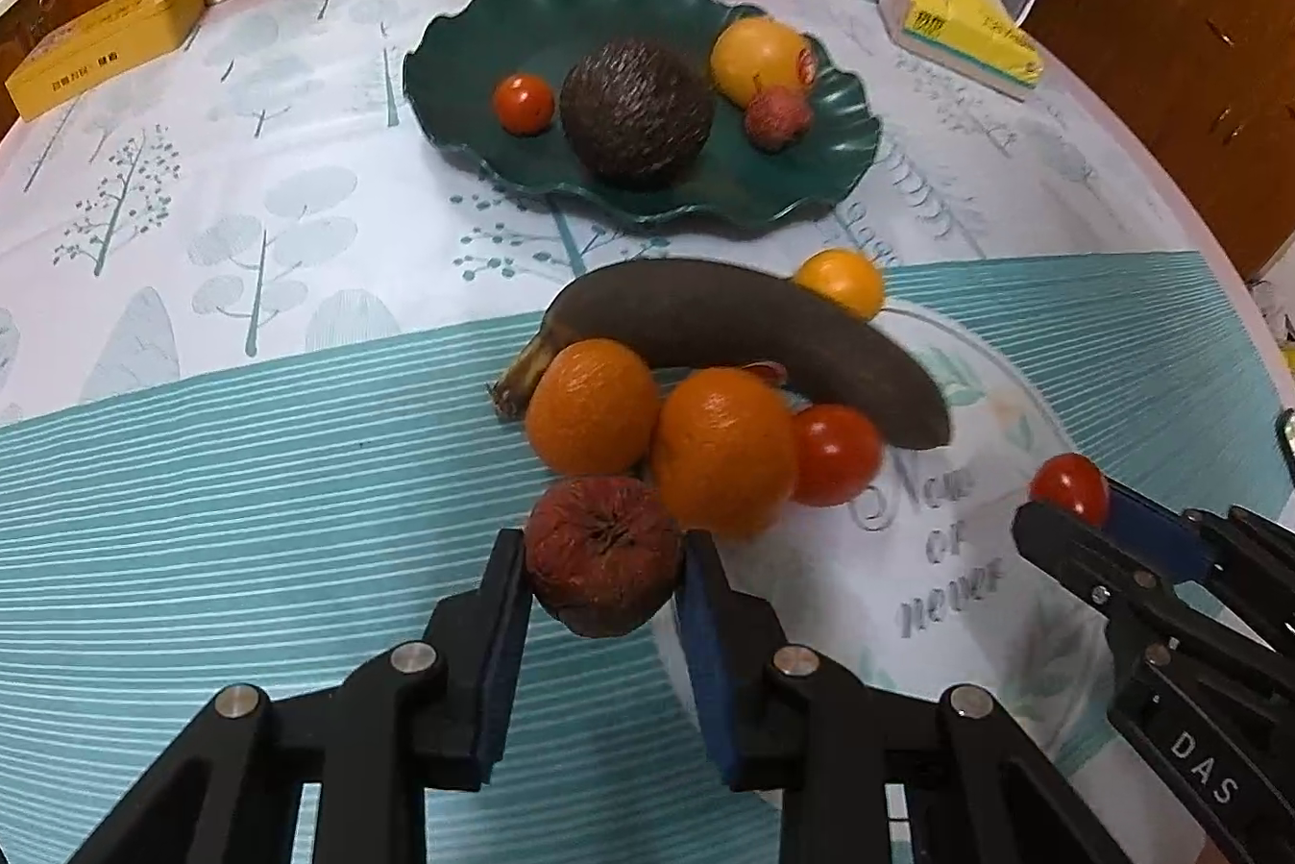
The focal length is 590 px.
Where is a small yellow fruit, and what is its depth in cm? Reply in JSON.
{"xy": [841, 280], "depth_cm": 19.4}
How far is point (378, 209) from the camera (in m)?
0.230
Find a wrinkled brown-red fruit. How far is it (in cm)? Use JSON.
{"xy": [603, 554], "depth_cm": 10.4}
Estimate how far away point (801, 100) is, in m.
0.243
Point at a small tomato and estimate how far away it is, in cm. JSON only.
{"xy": [524, 102], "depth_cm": 23.5}
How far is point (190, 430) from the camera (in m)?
0.174
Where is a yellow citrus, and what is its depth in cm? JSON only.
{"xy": [759, 54], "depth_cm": 24.6}
